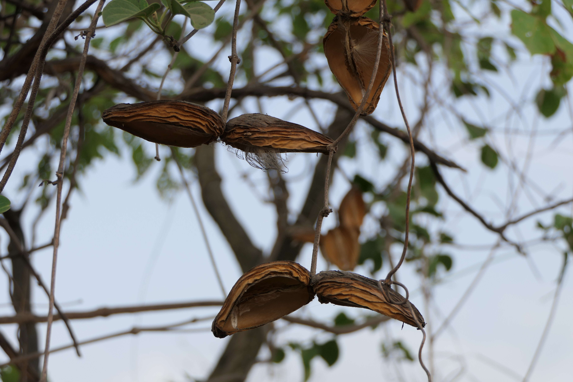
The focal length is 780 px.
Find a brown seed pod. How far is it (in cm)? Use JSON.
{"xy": [167, 122], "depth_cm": 43.7}
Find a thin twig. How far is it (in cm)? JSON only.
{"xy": [200, 223], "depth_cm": 62.9}
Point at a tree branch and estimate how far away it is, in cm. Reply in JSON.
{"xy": [311, 94], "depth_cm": 74.9}
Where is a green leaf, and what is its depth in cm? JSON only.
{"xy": [532, 32], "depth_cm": 68.3}
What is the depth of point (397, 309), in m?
0.437
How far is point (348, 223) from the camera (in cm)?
83.7
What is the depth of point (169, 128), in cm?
44.3
